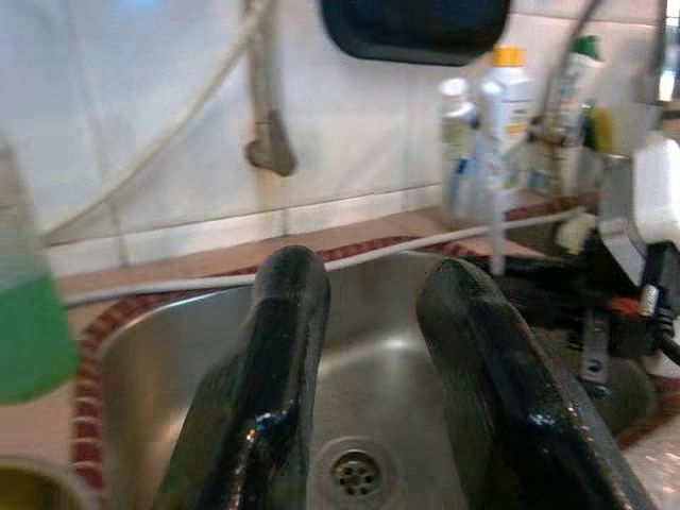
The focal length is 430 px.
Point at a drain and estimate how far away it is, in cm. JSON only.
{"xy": [355, 470], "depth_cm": 42.8}
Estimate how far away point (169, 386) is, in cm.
41.8
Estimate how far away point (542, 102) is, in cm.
68.9
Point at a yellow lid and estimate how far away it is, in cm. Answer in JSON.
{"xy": [506, 57], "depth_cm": 57.1}
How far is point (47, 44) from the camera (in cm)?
37.2
